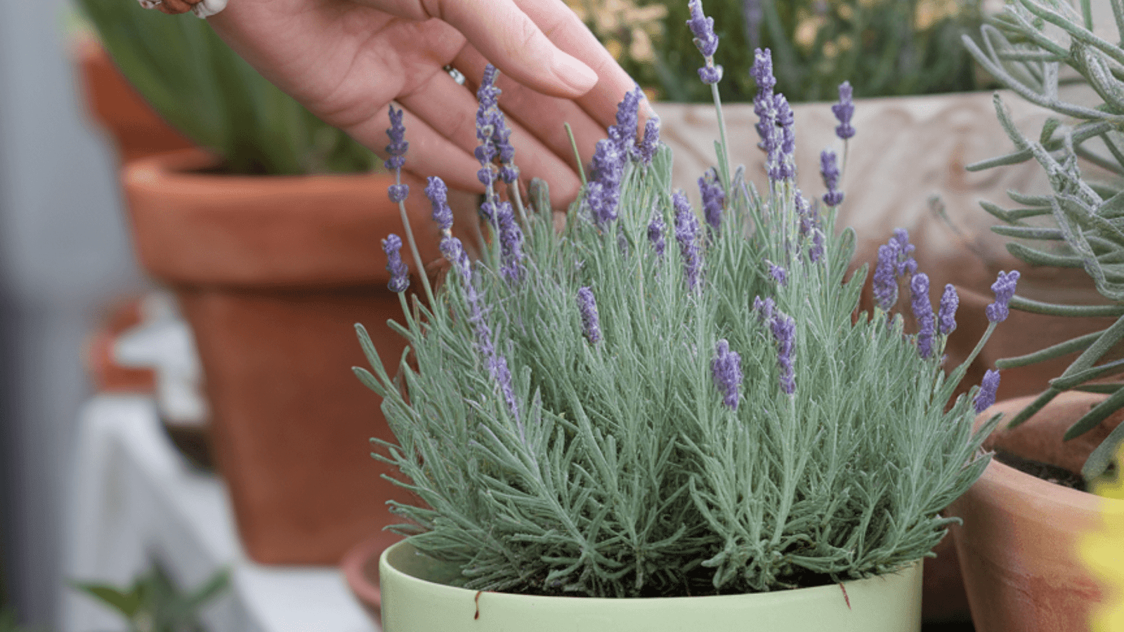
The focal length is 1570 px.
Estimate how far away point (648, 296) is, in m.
0.56
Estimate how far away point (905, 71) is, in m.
0.82
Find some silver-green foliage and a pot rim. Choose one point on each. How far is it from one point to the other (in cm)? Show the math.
Silver-green foliage: at (662, 413), depth ≈ 54.4 cm
Pot rim: at (550, 598), depth ≈ 53.0 cm
Difference in the image plane ≈ 7.3 cm
Depth difference = 54.4 - 53.0 = 1.4 cm
Distance = √(difference in the image plane² + depth difference²) = √(7.3² + 1.4²) = 7.4 cm
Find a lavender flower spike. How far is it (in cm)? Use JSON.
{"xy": [764, 100], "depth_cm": 56.4}
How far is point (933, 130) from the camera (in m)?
0.71
